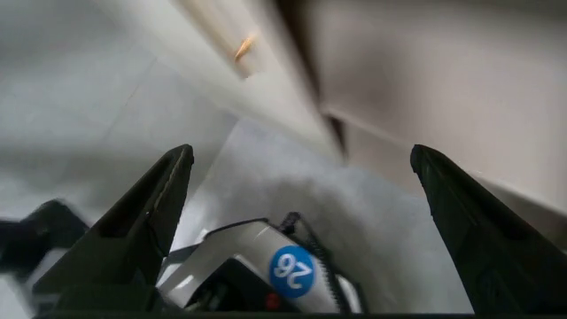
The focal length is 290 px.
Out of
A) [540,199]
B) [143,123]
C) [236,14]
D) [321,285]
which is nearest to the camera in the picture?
[236,14]

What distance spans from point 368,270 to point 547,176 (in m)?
0.494

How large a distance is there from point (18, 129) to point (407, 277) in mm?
878

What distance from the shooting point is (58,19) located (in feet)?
1.596

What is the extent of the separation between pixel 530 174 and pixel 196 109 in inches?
28.71

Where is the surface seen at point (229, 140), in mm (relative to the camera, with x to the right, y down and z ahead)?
(-180, -61, 986)

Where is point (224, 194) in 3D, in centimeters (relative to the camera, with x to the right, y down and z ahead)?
(-19.2, 11.9, 95.1)

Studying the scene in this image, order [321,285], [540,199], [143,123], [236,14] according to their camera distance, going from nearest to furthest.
[236,14], [540,199], [321,285], [143,123]

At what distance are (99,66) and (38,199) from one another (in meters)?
0.315

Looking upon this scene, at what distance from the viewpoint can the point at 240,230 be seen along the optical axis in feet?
2.063

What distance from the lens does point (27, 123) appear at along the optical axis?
524mm

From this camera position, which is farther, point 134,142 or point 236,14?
point 134,142

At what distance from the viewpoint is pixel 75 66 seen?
539 mm

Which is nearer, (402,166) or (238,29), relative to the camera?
(238,29)

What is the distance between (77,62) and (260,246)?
50.2cm

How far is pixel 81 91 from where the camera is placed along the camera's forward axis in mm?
565

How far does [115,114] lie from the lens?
640 mm

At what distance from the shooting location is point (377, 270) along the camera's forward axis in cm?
73.2

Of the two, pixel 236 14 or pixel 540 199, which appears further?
pixel 540 199

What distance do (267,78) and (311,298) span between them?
0.404m

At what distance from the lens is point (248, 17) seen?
246 millimetres

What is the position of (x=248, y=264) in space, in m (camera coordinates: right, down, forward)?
(-0.070, 0.218, 0.590)

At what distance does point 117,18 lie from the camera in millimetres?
513
